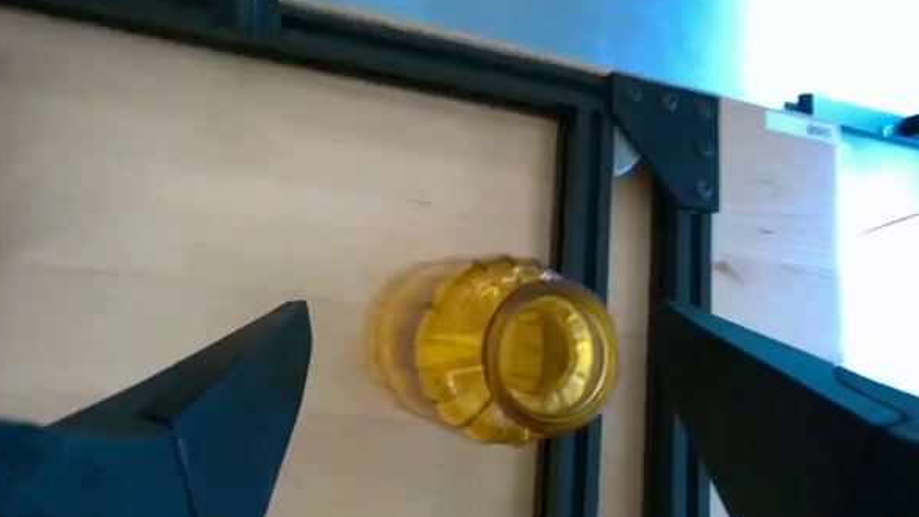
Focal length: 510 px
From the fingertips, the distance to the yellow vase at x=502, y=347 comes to 1.8 cm.
